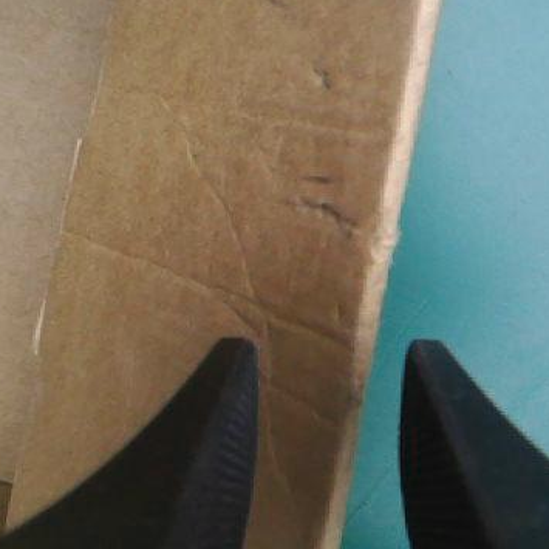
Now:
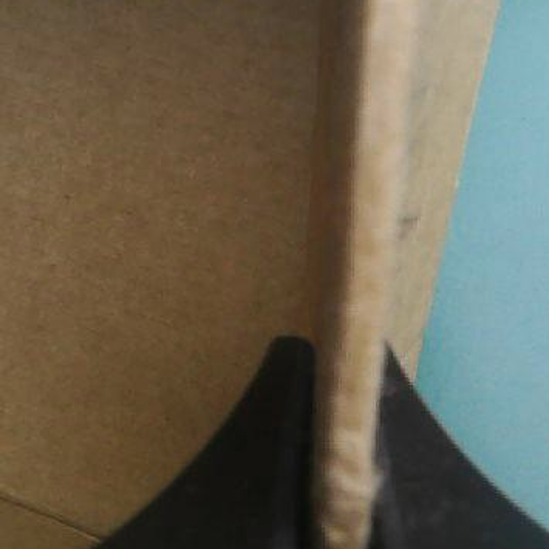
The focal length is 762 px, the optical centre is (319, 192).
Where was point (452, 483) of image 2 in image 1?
on the gripper
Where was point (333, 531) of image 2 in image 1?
moved
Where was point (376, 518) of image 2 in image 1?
on the gripper
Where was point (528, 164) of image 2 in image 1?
out of view
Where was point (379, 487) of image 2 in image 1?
on the gripper
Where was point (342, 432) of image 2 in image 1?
moved
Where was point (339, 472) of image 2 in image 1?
moved
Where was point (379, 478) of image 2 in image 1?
on the gripper
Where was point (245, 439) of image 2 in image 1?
on the gripper
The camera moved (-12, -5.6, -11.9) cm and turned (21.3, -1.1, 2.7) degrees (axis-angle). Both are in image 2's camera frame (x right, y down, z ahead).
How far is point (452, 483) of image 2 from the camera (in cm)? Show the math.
In image 1: it moves with the camera, so can't triangulate
Estimated depth ≈ 8.0 cm
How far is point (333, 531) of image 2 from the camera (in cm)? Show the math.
In image 1: it moved, so can't triangulate
Estimated depth ≈ 8.6 cm
